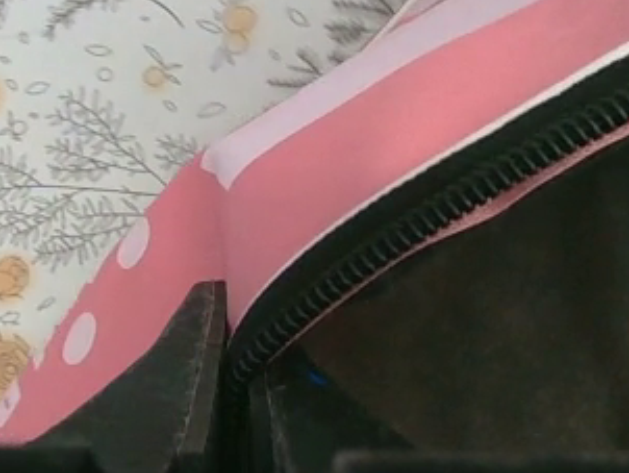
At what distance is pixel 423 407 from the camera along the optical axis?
263 millimetres

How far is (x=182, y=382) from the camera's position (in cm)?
9.9

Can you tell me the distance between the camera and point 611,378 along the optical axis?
26.3 cm

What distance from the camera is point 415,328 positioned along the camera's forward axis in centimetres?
26.2

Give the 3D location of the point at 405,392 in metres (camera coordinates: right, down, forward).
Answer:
(0.028, 0.049, 0.262)

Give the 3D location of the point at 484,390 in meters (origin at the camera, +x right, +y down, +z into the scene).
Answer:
(0.053, 0.048, 0.263)

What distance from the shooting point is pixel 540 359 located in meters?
0.264

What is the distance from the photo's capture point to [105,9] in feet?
1.118

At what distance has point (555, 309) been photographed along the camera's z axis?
26.3cm

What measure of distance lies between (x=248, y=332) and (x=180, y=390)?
0.014 m

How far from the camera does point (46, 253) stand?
1.111 ft

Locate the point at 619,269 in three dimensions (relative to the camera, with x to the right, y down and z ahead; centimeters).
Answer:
(9.4, 1.0, 26.2)

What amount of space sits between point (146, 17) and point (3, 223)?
108 mm

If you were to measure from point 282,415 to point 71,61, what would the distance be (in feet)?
0.941

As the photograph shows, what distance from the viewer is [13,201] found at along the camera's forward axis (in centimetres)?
34.3
